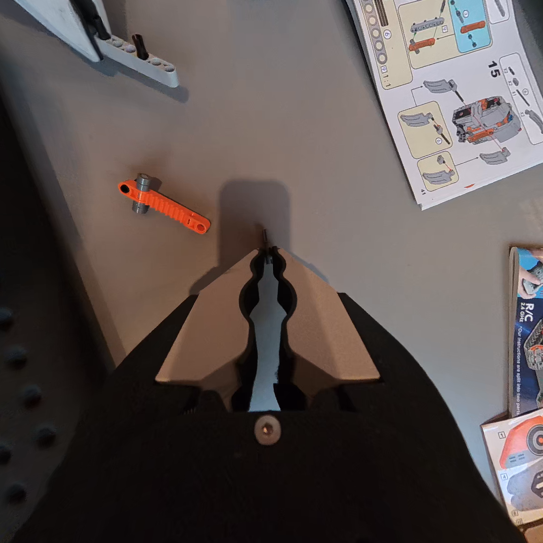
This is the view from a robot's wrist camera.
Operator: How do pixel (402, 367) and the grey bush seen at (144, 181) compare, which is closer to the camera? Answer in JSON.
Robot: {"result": "pixel (402, 367)"}
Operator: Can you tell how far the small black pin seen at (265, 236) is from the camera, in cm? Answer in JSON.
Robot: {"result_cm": 15.3}
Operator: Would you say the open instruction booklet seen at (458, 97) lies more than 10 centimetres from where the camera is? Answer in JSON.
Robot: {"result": true}
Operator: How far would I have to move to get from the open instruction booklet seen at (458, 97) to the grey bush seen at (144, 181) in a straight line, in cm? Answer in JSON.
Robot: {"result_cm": 22.9}
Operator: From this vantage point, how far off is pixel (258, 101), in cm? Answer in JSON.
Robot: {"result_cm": 15.8}
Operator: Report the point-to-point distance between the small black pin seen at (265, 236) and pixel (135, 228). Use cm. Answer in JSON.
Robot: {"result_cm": 8.4}
